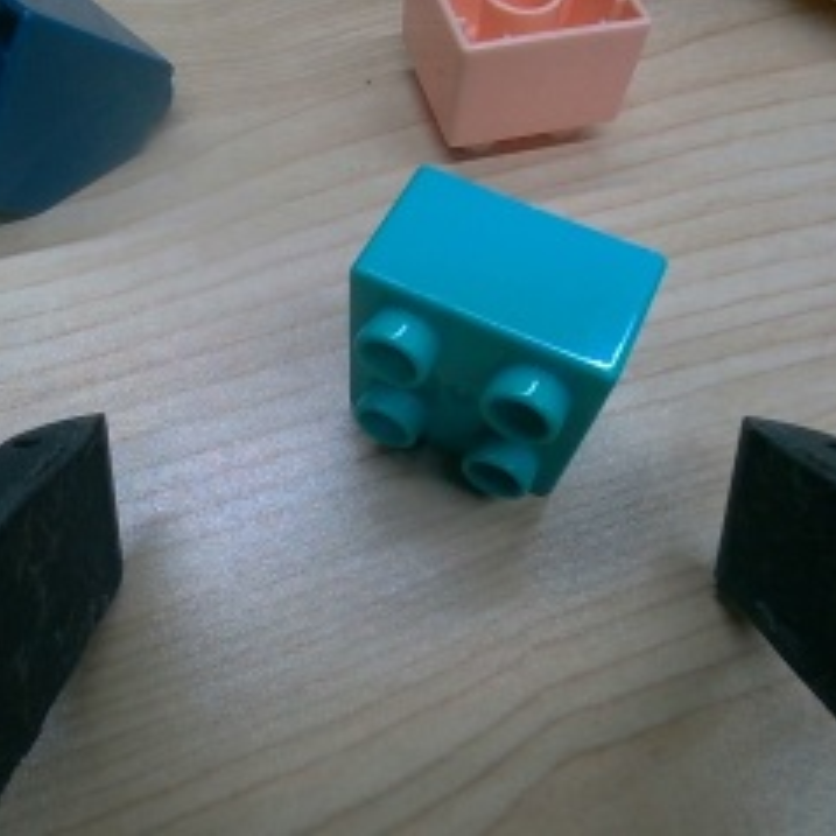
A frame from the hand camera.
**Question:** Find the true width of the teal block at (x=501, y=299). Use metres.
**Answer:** 0.031 metres

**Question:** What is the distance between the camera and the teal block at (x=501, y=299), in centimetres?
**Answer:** 8.4 centimetres

